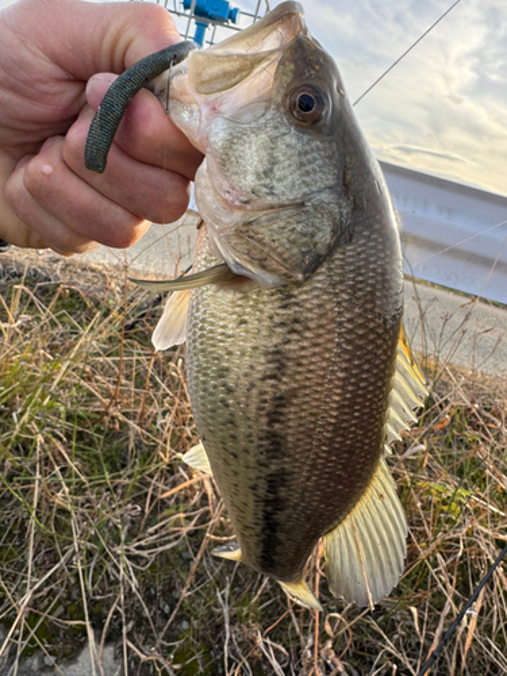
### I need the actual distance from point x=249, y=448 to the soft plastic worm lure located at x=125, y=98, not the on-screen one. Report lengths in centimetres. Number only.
17.9

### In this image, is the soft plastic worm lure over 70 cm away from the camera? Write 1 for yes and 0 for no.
0

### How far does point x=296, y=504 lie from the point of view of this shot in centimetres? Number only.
34.3

